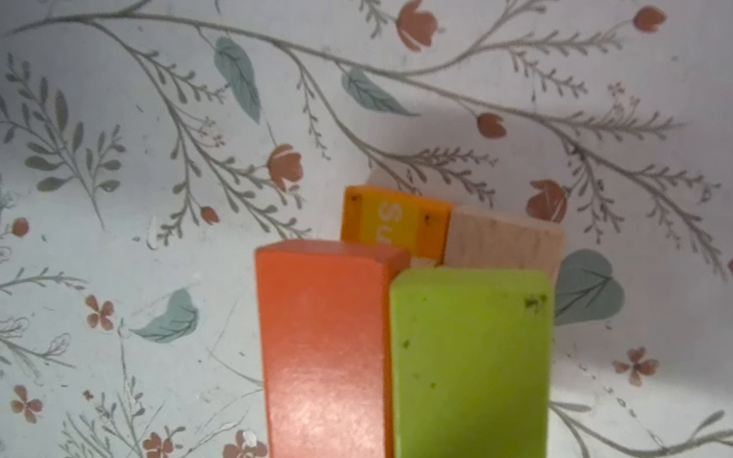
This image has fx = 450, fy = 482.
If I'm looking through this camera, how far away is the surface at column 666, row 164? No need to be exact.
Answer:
~102 mm
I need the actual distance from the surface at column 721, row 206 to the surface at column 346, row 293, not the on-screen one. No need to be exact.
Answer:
~94 mm
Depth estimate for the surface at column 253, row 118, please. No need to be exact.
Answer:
~148 mm
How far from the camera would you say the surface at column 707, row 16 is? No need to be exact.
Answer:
~96 mm
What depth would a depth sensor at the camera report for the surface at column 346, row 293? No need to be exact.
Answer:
~90 mm
